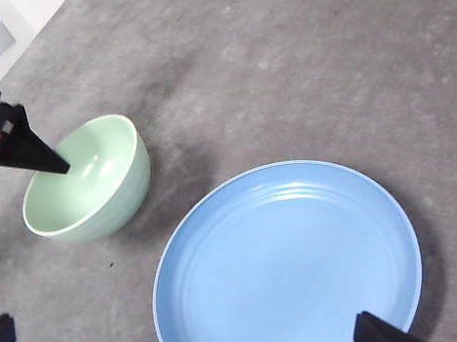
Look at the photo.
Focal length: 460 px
Horizontal direction the green bowl seen at (81, 205) must be moved in the image to align with the gripper: right.
Looking at the gripper, you'd find the blue plate seen at (297, 246) off to the right in this shot.
